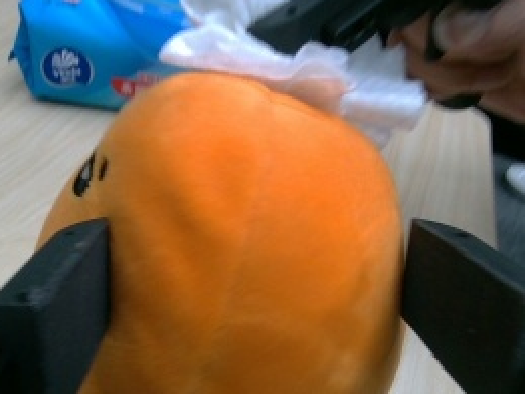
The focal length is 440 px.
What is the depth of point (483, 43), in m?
0.16
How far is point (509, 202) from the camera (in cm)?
138.0
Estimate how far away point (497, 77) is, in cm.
18.7
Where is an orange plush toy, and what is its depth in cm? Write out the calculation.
Position in the image: (238, 185)
Edges: (111, 266), (401, 266)
Apparent size = 401 - 111 = 290 px
Actual size: about 6.1 cm
Distance from the camera = focal length * actual size / apparent size = 440 * 6.1 / 290 = 9.3 cm
